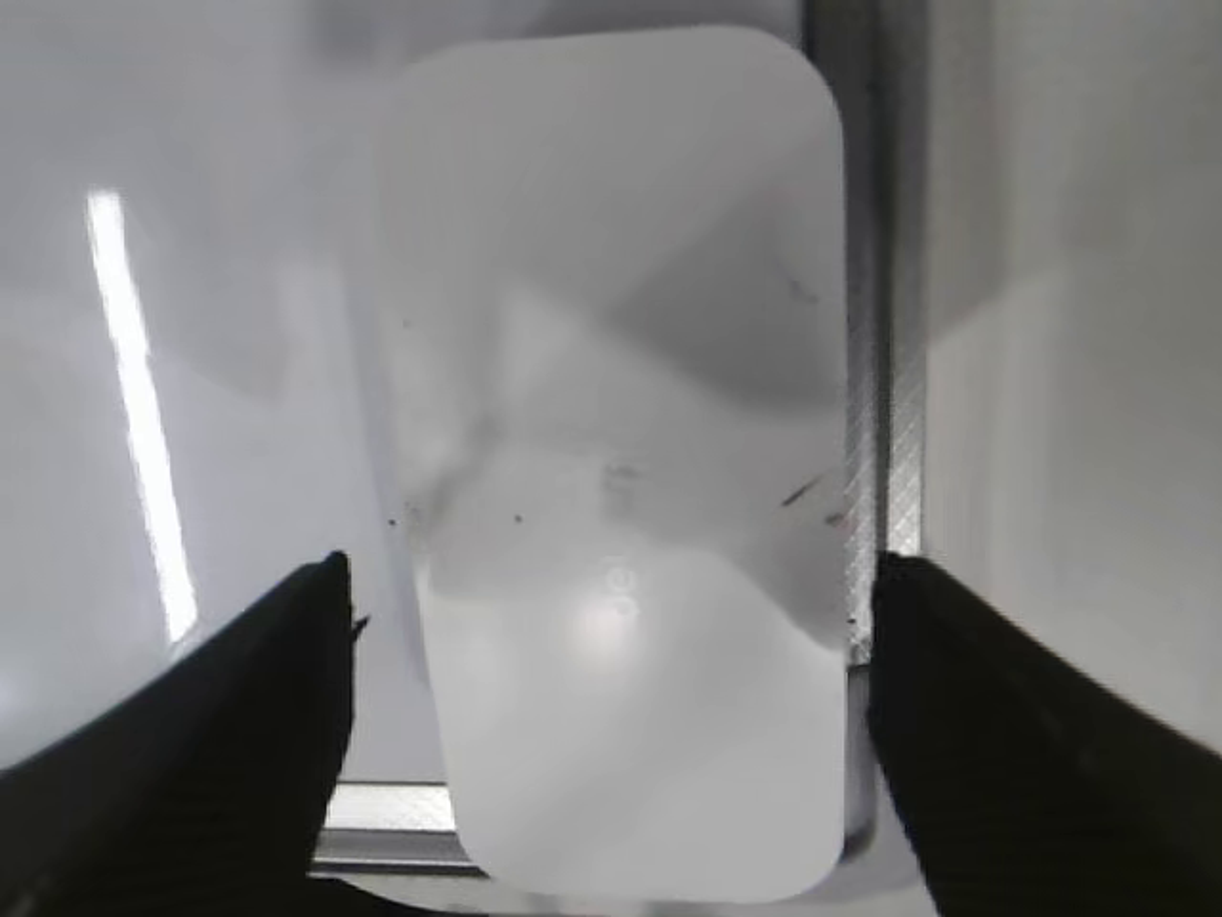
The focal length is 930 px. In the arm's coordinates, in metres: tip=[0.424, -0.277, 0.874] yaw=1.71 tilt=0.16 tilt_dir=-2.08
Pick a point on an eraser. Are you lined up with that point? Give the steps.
Eraser: at (623, 478)
Spot straight below the gripper: (620, 549)
Gap right in the picture ≈ 0.001 m
Gap up in the picture ≈ 0.011 m
Picture right, in the arm's axes = (cos(yaw), sin(yaw)) = (cos(1.71), sin(1.71)) = (-0.139, 0.990)
Picture up, in the arm's axes = (-sin(yaw), cos(yaw)) = (-0.990, -0.139)
Move = gap right · picture right + gap up · picture up = 0.001 · (-0.139, 0.990) + 0.011 · (-0.990, -0.139) = (-0.011, -0.001) m
Target = tip + move = (0.424, -0.277) + (-0.011, -0.001) = (0.413, -0.278) m
Distance to move = √((-0.011)² + (-0.001)²) = 0.011 m
Lined up (within 0.02 m)? 0.011 < 0.02, so yes
